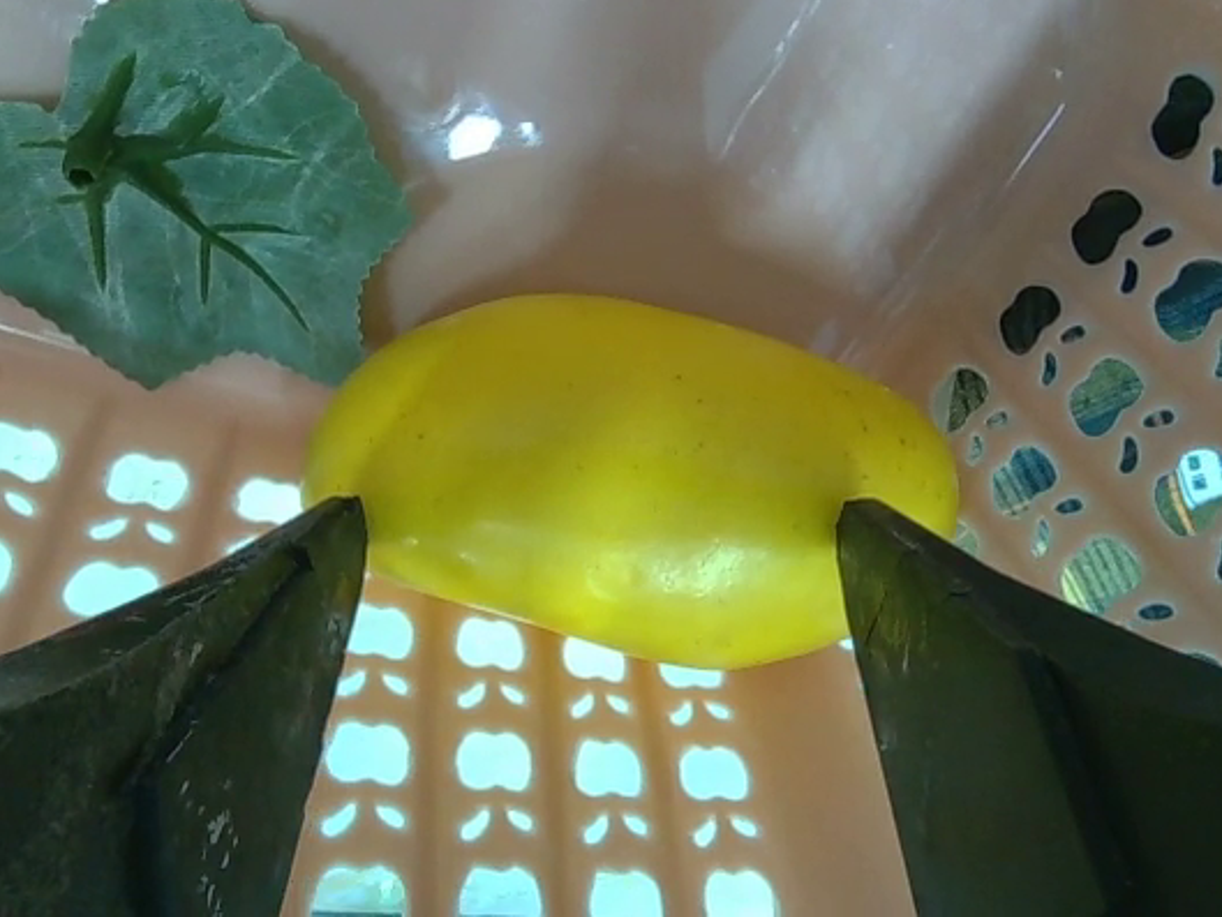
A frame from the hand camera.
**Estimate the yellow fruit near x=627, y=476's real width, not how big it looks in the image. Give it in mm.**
About 58mm.

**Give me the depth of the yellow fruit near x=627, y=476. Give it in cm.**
About 14.4cm.

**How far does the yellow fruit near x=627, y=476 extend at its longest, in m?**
About 0.088m.

